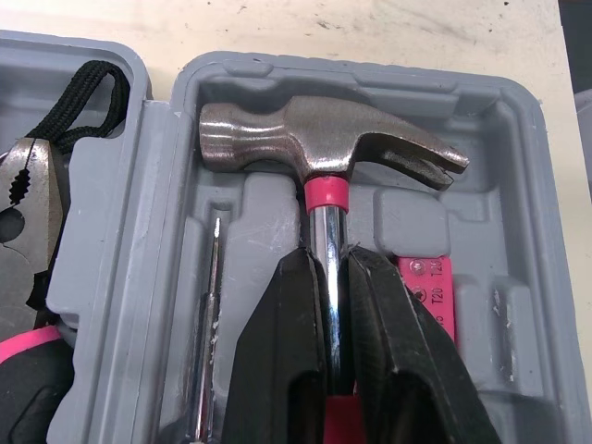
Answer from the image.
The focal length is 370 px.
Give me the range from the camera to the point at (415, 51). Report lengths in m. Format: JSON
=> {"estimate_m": 0.150}
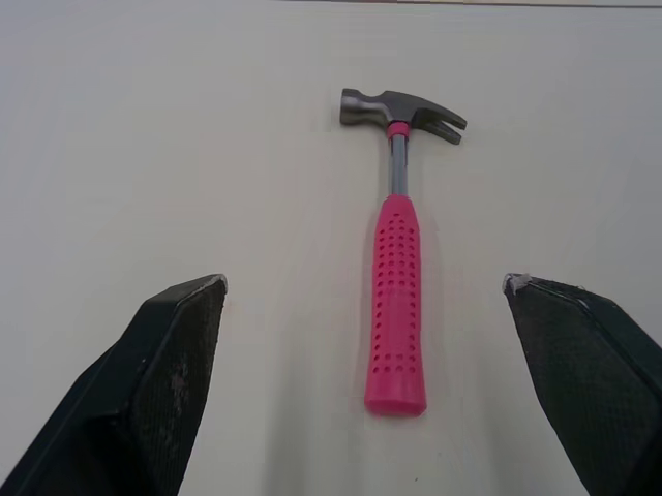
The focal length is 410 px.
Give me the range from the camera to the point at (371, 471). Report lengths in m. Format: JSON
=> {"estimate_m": 0.149}
